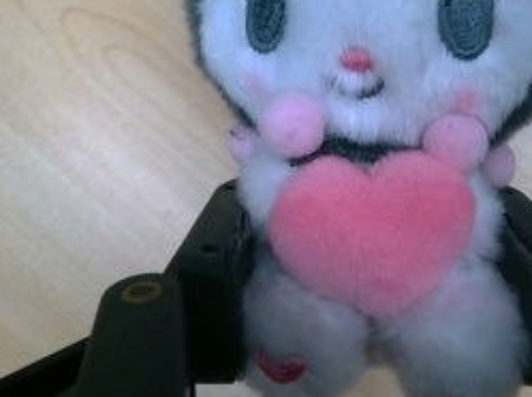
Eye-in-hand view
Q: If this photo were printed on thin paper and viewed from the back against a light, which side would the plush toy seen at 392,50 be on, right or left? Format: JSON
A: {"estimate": "left"}
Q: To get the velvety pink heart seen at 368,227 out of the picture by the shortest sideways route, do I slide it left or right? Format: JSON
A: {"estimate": "right"}
